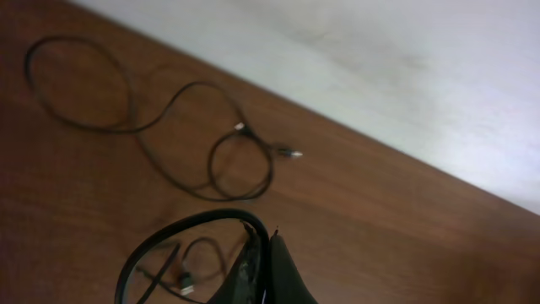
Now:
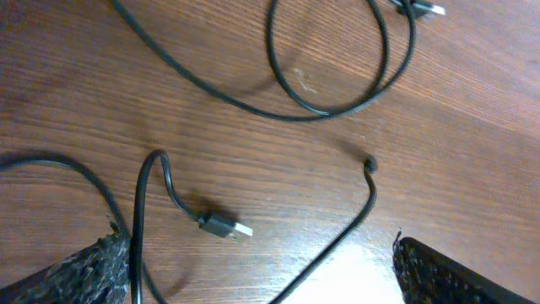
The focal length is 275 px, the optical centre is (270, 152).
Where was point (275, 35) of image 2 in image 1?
[213, 164]
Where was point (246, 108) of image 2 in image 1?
[194, 194]
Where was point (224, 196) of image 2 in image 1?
[179, 236]
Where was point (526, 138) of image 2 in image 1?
[371, 225]
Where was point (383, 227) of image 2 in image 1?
hidden
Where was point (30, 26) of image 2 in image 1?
[113, 157]
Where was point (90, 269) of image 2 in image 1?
on the gripper
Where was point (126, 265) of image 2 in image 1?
on the gripper
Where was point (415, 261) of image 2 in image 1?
on the gripper
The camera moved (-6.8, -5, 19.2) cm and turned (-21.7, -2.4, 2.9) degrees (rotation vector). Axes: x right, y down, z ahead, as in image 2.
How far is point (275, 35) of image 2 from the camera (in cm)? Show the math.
Match in image 1: (213, 164)
Lens distortion: small
Without the rotation = (213, 164) rotated by (21.7, 2.4, -2.9) degrees = (220, 59)
Parallax in x = 220 − 275 = -55 px
Pixels from centre = 220 − 270 = -50 px
Depth = (focal length × move right − pixels from centre × move ahead) / parallax = (275 × (-6.8) − (-50) × 19.2) / (-55) = (-1870 − (-960)) / (-55) = -910 / (-55) = 16.5 cm
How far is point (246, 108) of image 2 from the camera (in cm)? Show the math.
Match in image 1: (194, 194)
Lens distortion: small
Without the rotation = (194, 194) rotated by (21.7, 2.4, -2.9) degrees = (205, 92)
Parallax in x = 205 − 246 = -41 px
Pixels from centre = 205 − 270 = -65 px
Depth = (focal length × move right − pixels from centre × move ahead) / parallax = (275 × (-6.8) − (-65) × 19.2) / (-41) = (-1870 − (-1248)) / (-41) = -622 / (-41) = 15.2 cm
